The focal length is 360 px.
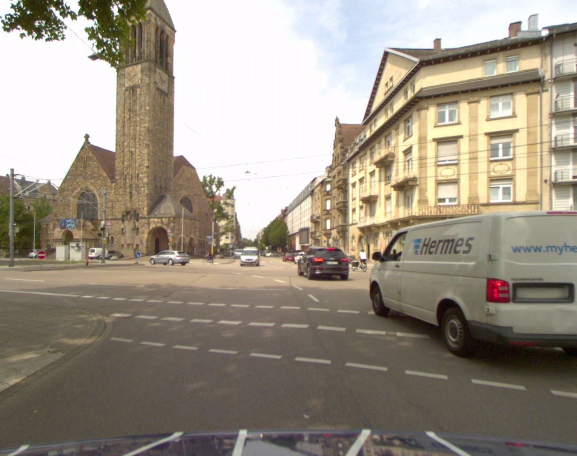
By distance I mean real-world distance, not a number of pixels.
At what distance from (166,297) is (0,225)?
64682 millimetres

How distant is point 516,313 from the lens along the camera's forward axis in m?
4.23

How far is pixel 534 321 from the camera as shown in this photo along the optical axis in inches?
163

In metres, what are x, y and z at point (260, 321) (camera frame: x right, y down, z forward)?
(-0.75, 2.28, 8.77)

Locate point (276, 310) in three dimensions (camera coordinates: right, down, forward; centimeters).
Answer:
(-43, 235, 1024)

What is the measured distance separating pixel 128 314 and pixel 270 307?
13.5ft

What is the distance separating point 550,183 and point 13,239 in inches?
2897

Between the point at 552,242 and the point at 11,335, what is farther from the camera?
the point at 11,335

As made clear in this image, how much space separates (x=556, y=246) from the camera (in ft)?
14.1

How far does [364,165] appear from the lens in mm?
51140

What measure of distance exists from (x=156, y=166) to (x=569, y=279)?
202 feet

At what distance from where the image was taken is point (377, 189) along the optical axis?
45795mm

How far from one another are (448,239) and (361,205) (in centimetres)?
4666

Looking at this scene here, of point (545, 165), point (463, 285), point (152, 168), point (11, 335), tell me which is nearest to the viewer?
point (463, 285)

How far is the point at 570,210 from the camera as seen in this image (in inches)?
1243

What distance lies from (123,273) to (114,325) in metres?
15.1

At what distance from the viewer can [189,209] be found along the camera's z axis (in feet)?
199

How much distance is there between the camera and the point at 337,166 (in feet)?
215

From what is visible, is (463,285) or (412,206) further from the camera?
(412,206)

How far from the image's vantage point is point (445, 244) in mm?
5747

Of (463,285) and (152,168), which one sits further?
(152,168)

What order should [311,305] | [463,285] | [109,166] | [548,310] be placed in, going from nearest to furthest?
[548,310], [463,285], [311,305], [109,166]

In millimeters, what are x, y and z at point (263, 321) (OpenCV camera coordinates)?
(-693, 2281, 8791)
